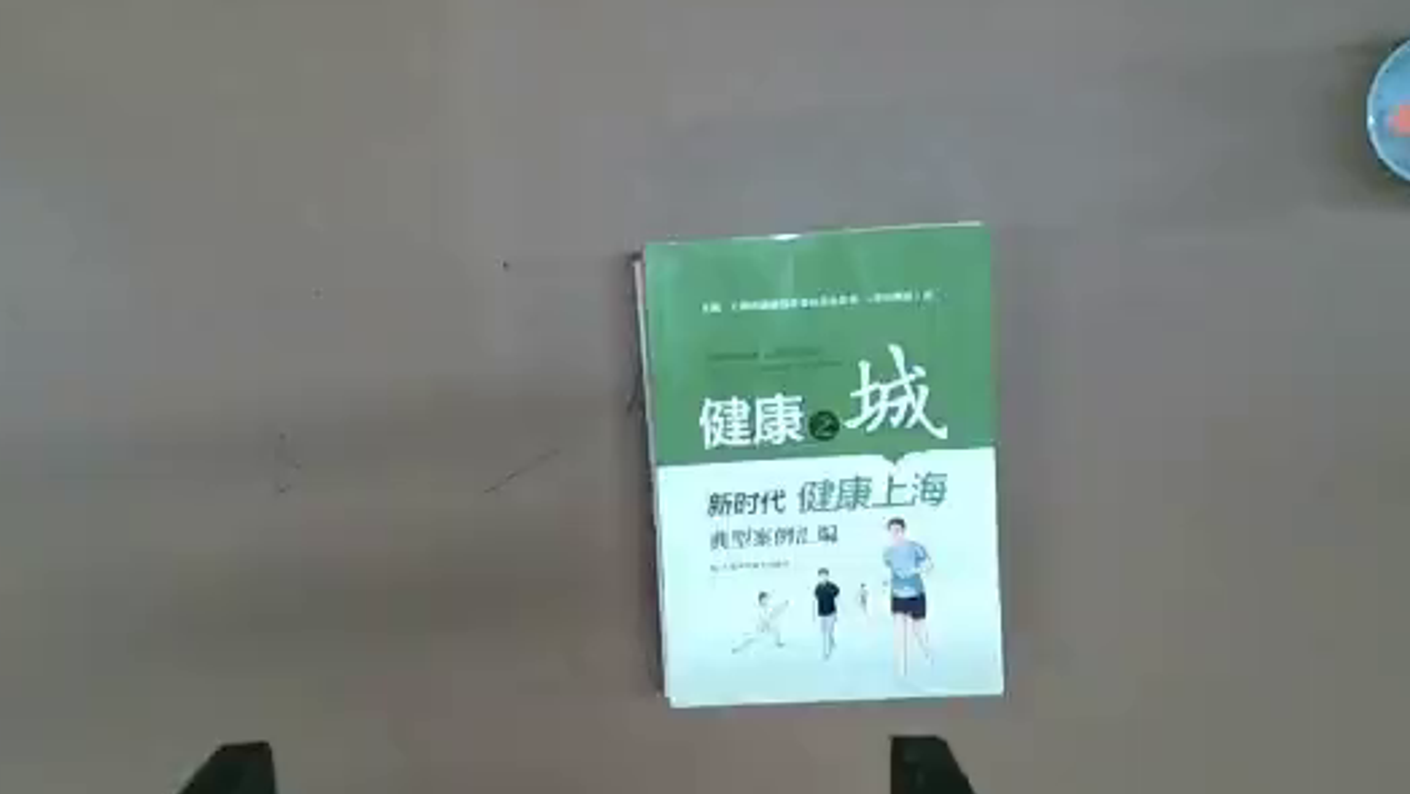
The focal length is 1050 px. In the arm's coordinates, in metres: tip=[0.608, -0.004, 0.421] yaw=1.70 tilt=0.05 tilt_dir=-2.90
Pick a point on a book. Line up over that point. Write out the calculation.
Book: pixel (822, 407)
Going straight down, the gripper lands at: (641, 430)
Gap right in the picture ≈ 0.092 m
Gap up in the picture ≈ 0.015 m
Picture right, in the arm's axes = (cos(yaw), sin(yaw)) = (cos(1.70), sin(1.70)) = (-0.129, 0.992)
Picture up, in the arm's axes = (-sin(yaw), cos(yaw)) = (-0.992, -0.129)
Move = gap right * picture right + gap up * picture up = 0.092 * (-0.129, 0.992) + 0.015 * (-0.992, -0.129) = (-0.027, 0.089) m
New position = tip + move = (0.608, -0.004) + (-0.027, 0.089) = (0.581, 0.085) m
Distance to move = sqrt((-0.027)^2 + 0.089^2) = 0.093 m
Lined up before the move (within 0.02 m)? 0.093 >= 0.02, so no
